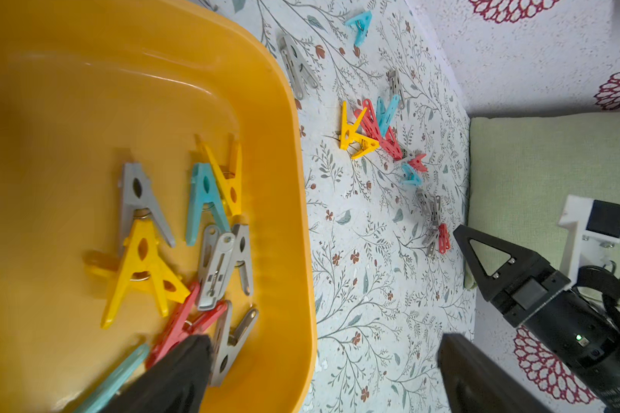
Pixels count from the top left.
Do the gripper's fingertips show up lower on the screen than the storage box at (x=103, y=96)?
Yes.

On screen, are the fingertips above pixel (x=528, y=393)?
Yes.

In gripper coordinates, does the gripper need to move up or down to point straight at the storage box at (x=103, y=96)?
Up.

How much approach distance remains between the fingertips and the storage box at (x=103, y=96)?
0.095 meters.

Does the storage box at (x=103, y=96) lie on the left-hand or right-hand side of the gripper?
Left.

